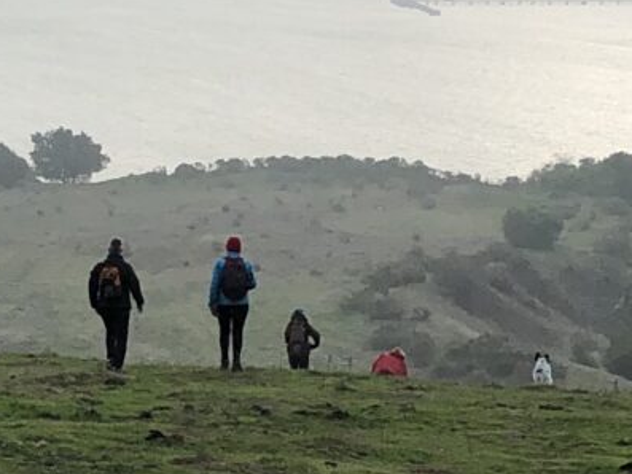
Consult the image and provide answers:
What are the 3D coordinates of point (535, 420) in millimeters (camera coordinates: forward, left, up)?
(21259, -2855, -2406)

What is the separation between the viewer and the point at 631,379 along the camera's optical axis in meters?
70.1

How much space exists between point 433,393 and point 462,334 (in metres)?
54.2

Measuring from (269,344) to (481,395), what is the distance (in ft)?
153

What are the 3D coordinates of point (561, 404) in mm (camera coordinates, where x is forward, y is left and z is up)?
(22989, -3443, -2374)

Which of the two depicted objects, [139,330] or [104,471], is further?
[139,330]

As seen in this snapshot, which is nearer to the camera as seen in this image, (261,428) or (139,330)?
(261,428)

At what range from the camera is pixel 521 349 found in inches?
2938

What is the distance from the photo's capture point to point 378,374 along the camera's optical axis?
26211 millimetres

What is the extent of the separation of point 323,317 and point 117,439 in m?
60.3

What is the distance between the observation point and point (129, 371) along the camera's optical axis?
2348 centimetres

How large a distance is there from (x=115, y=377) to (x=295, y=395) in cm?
257

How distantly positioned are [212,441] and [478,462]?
119 inches

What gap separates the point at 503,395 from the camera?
23.7m

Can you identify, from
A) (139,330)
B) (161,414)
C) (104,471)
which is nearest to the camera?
(104,471)

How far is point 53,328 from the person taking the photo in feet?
241

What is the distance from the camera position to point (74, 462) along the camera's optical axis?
16.7 meters

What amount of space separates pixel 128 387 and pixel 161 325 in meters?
52.3

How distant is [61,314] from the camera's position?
7692 cm

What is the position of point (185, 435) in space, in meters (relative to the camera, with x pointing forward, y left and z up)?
(18.42, 1.50, -2.28)

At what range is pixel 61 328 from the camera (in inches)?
2892

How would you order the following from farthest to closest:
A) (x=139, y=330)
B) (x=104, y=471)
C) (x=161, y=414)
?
(x=139, y=330) → (x=161, y=414) → (x=104, y=471)
